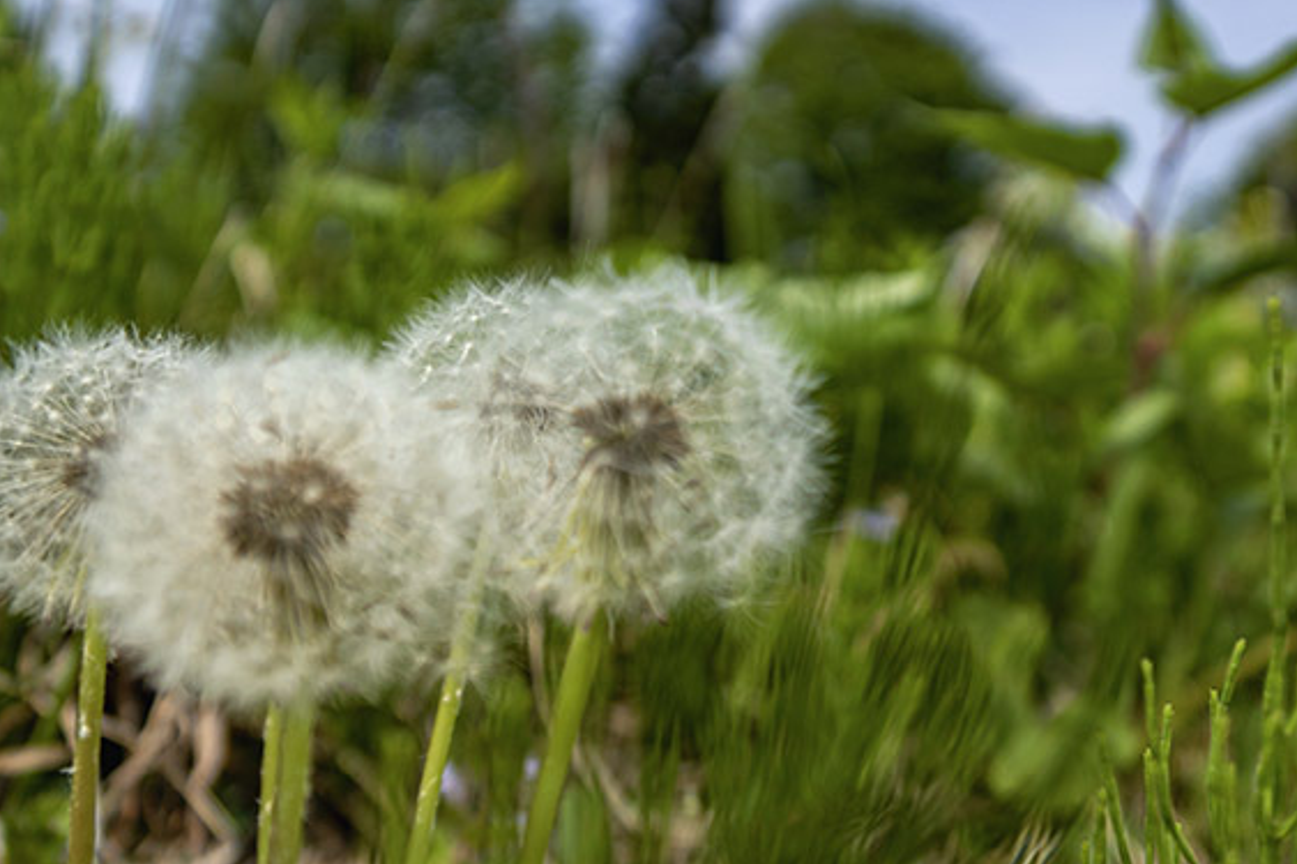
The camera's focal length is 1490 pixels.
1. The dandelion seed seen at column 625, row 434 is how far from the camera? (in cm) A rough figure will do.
15 cm
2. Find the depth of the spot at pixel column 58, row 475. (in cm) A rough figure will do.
15 cm
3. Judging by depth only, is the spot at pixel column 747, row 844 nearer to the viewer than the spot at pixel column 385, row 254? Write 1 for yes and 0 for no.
1
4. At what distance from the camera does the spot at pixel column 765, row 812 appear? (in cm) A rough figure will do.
16 cm
